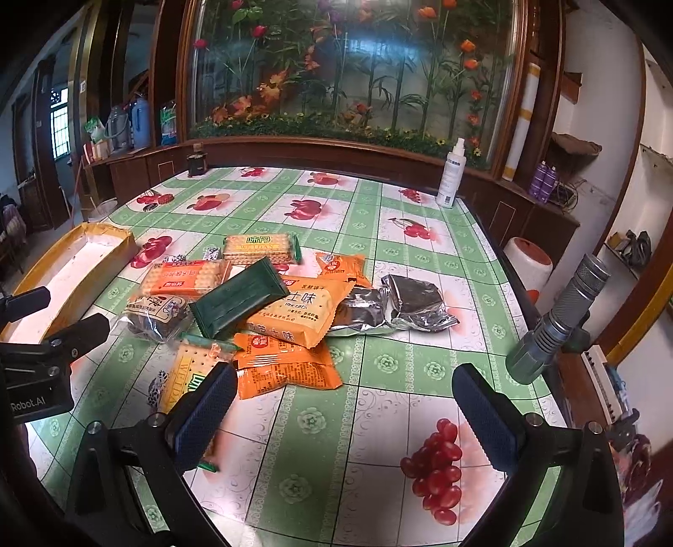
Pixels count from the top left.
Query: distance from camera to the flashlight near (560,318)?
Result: 17.4 cm
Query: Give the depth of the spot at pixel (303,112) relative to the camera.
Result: 109.7 cm
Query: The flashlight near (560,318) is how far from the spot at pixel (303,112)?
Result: 137.8 cm
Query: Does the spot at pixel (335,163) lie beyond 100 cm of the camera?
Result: Yes
